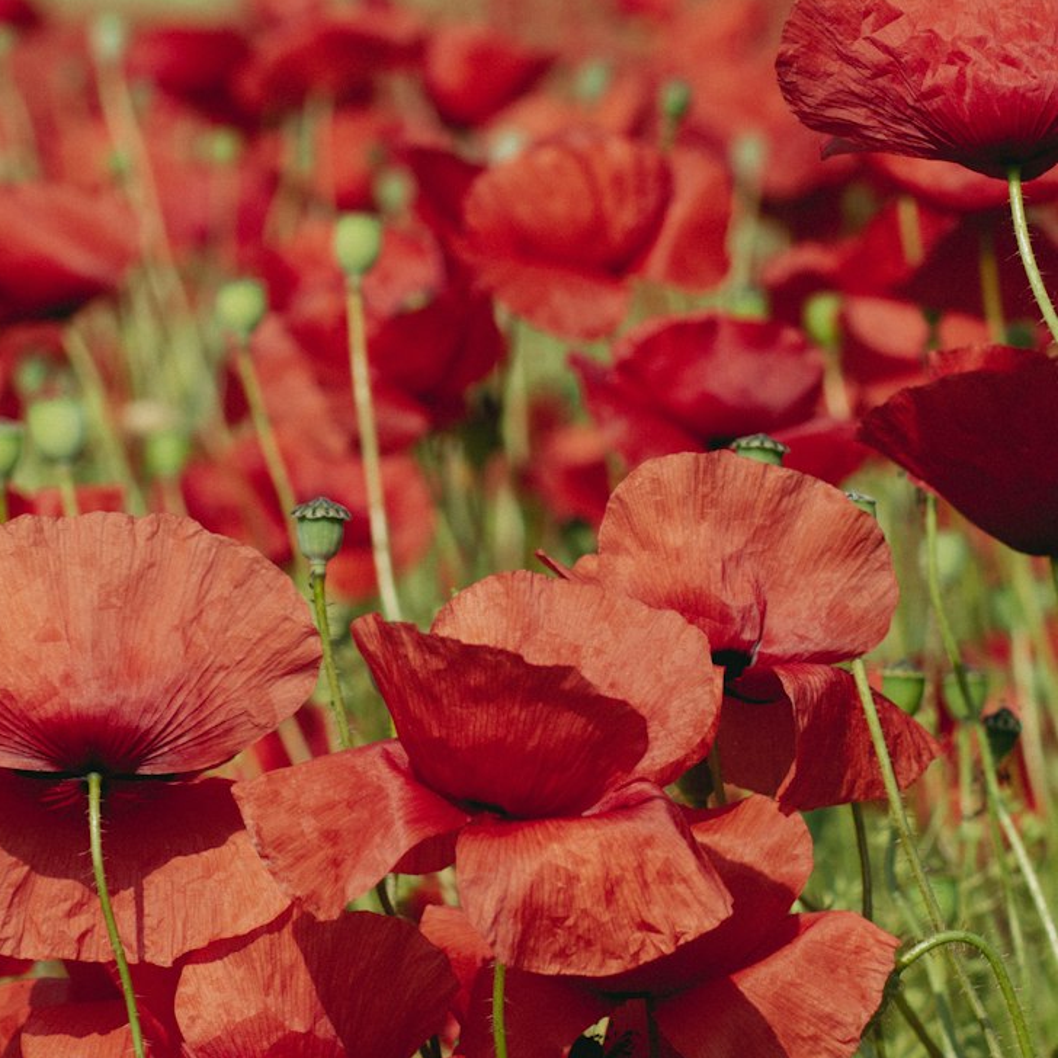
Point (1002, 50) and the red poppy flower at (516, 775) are 17 cm apart.
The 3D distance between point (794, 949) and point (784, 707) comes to 6 cm.
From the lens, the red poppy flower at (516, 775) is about 64 cm away.
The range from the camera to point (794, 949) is 67 cm.
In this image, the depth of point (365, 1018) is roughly 67 cm.
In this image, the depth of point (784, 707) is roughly 71 cm.
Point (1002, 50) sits 70 cm from the camera.
